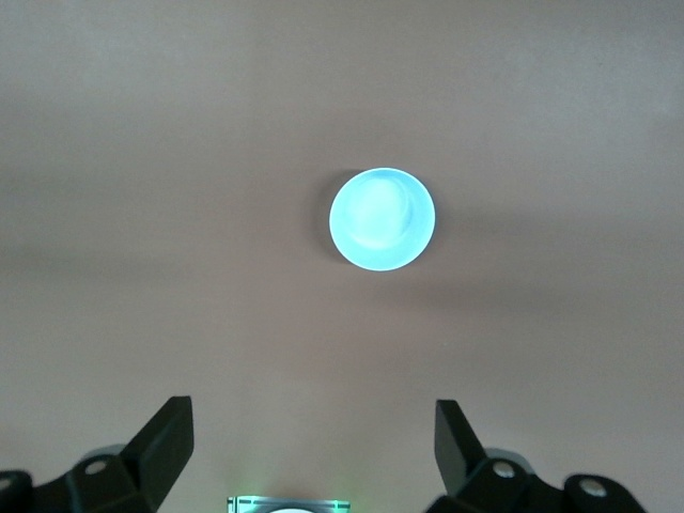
For alignment with the blue bowl at (383, 208), the direction of travel is right.
To line the gripper up with the blue bowl at (383, 208) in its own frame, it must move 8 cm up.
From where the picture was taken, the blue bowl at (383, 208) is about 51 cm away.
